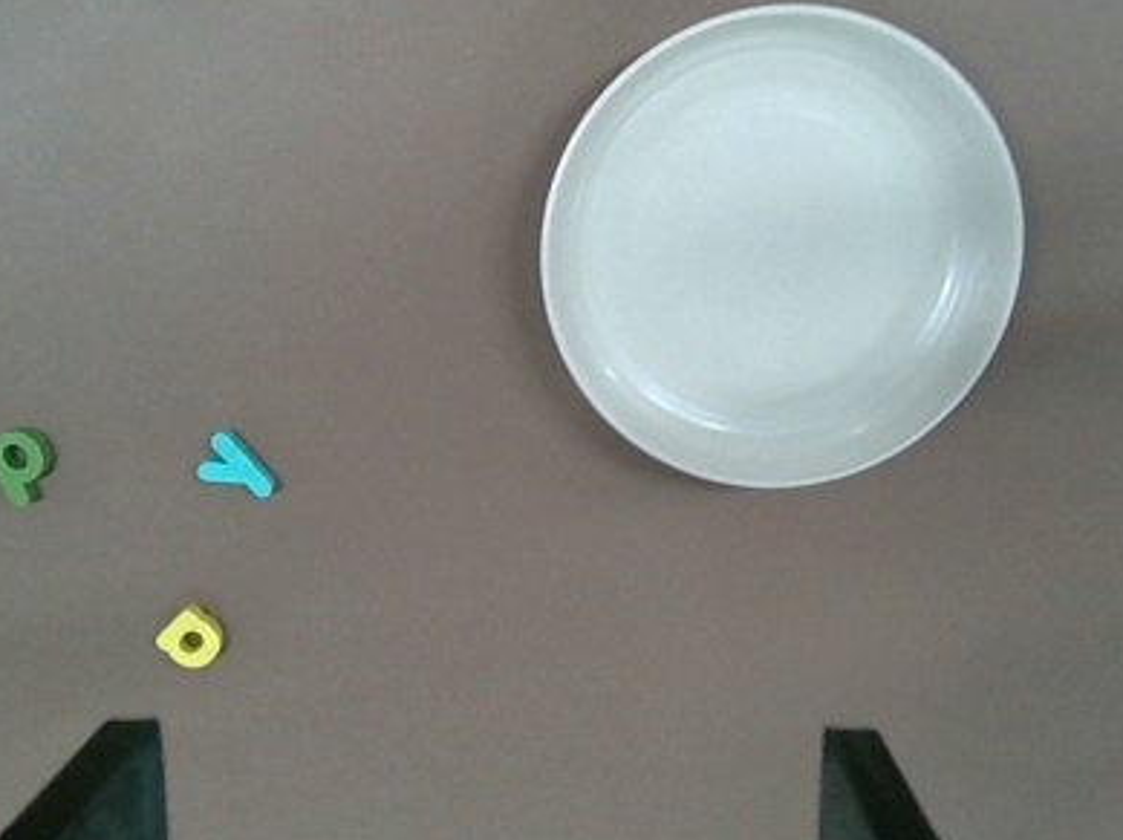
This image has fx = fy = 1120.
depth of the plate near (x=783, y=217)
Answer: 47.1 centimeters
Determine the physical width of the plate near (x=783, y=217).
Answer: 19.7 centimeters
